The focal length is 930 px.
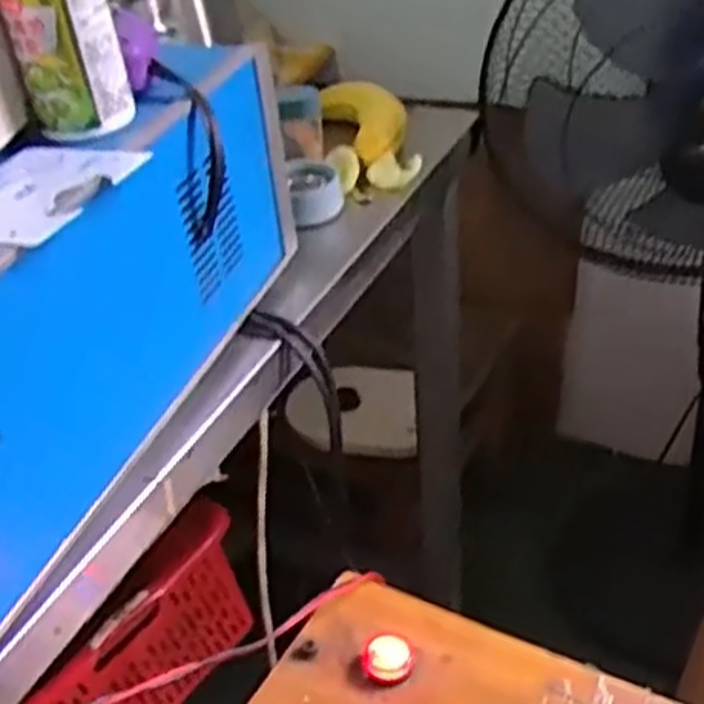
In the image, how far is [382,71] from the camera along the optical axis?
1.489 m

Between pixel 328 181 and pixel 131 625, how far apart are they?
19.76 inches

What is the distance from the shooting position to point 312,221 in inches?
28.00

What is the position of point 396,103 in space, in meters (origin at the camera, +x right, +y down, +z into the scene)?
(0.039, -0.219, 0.855)

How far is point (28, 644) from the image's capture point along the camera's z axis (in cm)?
41.7

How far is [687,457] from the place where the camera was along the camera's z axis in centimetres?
127.1

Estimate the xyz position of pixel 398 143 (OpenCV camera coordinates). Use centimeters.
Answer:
(3.9, -17.6, 81.4)

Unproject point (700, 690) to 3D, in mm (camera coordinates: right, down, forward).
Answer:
(401, 390, 1037)

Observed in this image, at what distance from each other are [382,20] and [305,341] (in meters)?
0.921

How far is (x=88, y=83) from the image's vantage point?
477 millimetres

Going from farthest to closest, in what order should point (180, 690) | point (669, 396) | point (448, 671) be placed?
point (669, 396) → point (180, 690) → point (448, 671)

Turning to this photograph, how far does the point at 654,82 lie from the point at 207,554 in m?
0.673

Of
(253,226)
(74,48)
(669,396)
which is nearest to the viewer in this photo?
(74,48)

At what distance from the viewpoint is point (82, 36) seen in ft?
1.531

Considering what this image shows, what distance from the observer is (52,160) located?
0.455m

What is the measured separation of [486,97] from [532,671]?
0.537 m

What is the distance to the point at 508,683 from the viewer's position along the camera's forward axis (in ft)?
1.672

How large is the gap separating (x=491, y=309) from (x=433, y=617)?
845 millimetres

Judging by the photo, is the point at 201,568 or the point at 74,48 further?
the point at 201,568

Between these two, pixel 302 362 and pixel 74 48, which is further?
pixel 302 362

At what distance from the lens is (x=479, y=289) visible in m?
1.321

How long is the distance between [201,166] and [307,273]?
18.5 cm

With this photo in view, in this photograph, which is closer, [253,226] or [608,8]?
[253,226]
